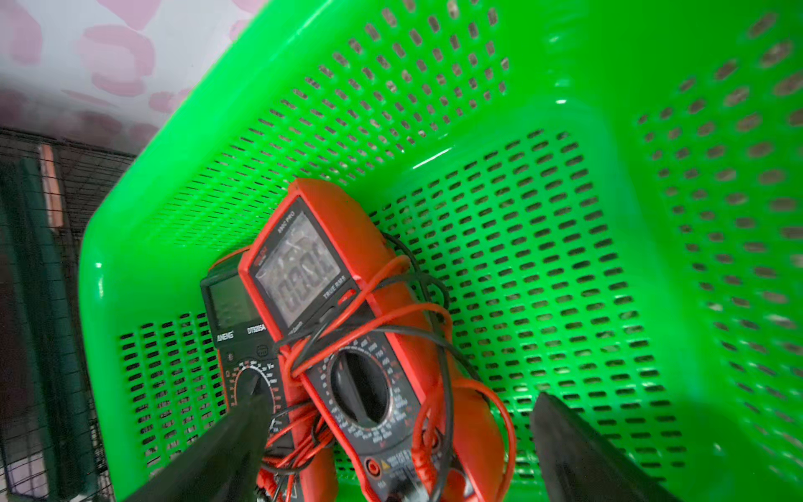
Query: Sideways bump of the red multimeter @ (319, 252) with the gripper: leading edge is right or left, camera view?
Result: left
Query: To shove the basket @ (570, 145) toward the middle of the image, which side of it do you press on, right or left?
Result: right
